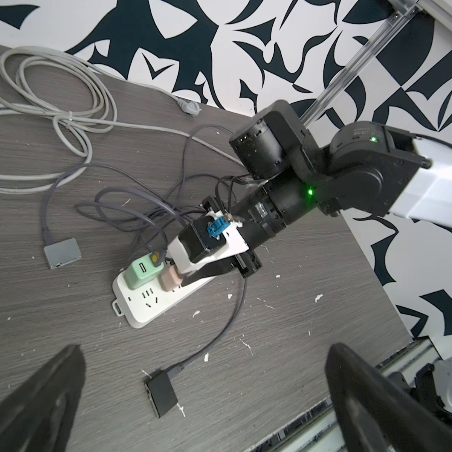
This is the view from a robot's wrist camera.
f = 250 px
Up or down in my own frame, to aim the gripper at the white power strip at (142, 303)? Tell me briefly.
Move the gripper down.
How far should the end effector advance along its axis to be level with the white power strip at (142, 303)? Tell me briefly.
It's 19.4 centimeters.
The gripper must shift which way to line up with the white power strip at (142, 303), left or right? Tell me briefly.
The answer is left.
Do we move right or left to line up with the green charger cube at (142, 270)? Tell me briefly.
Going by the photo, left.
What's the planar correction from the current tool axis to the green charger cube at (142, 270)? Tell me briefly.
You'd move 7.4 centimeters to the left and 11.3 centimeters down.
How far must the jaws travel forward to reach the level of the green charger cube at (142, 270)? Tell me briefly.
The green charger cube at (142, 270): 19.5 centimeters.
